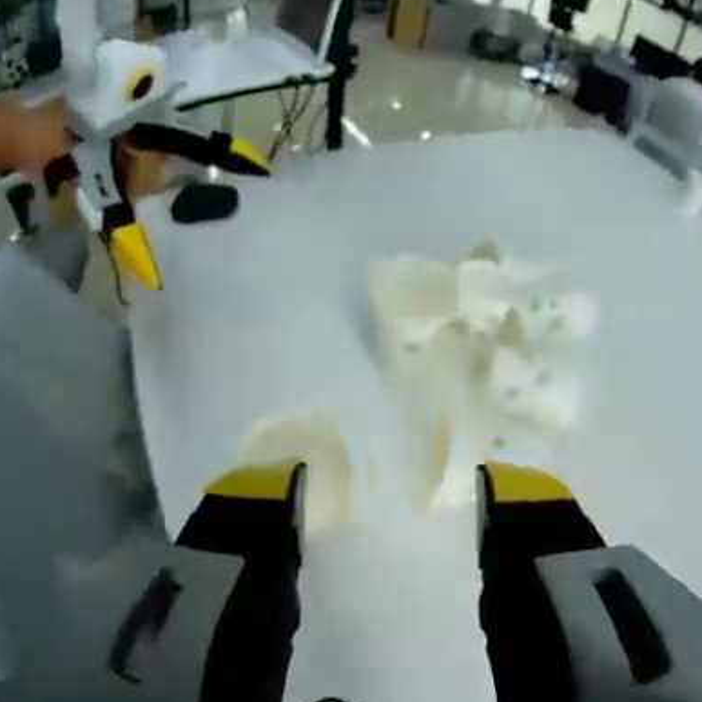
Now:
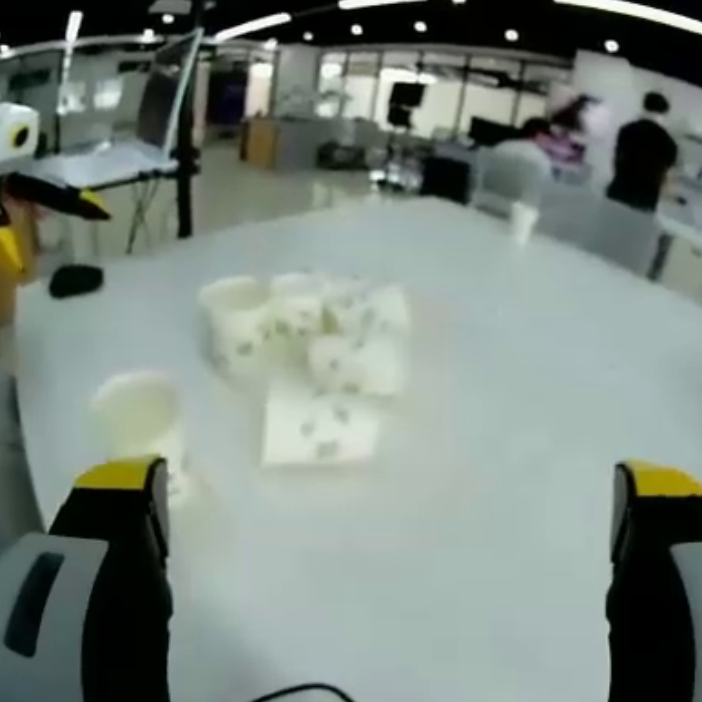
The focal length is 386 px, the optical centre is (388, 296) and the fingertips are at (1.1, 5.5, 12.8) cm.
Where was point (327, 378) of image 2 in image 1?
[505, 407]
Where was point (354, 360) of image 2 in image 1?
[538, 396]
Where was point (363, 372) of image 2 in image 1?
[545, 409]
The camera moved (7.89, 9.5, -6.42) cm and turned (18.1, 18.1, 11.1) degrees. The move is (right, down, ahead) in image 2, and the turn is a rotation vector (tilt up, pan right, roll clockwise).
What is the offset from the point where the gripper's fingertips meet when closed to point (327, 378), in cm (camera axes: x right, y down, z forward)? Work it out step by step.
Match in image 1: (505, 407)
Lens distortion: small
Without the rotation = (505, 407) rotated by (-18.1, -18.1, -11.1) degrees = (420, 530)
Shift in y = 530 - 378 = 152 px
Pixels from centre = 530 - 296 = 234 px
Depth = (focal length · move down - pixels from centre · move ahead) / shift = (386 · 9.5 - 234 · (-6.42)) / 152 = (3667 - (-1502.28)) / 152 = 5169.28 / 152 = 34.0 cm
Right of the camera ≈ -5.5 cm
Down from the camera ≈ 7.4 cm
From the fingertips = (right, down, depth) - fingertips = (-5.5, 7.4, 34.0) - (1.1, 5.5, 12.8) = (-6.6, 1.9, 21.2) cm
Would the fingertips close on that exact spot? no
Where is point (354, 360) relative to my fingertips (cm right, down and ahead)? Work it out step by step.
Match in image 1: (538, 396)
Lens distortion: large, but it has little effect on this depth
Without the rotation = (538, 396) rotated by (-18.1, -18.1, -11.1) degrees = (448, 506)
Shift in y = 506 - 360 = 146 px
Pixels from centre = 506 - 296 = 210 px
Depth = (focal length · move down - pixels from centre · move ahead) / shift = (386 · 9.5 - 210 · (-6.42)) / 146 = (3667 - (-1348.2)) / 146 = 5015.2 / 146 = 34.4 cm
Right of the camera = (x - centre x) · depth / focal length = (354 - 388) · 34.4 / 386 = -3.0 cm
Down from the camera = (y - centre y) · depth / focal length = (360 - 296) · 34.4 / 386 = 5.7 cm
From the fingertips = (right, down, depth) - fingertips = (-3.0, 5.7, 34.4) - (1.1, 5.5, 12.8) = (-4.1, 0.2, 21.6) cm
Would the fingertips close on that exact spot? no
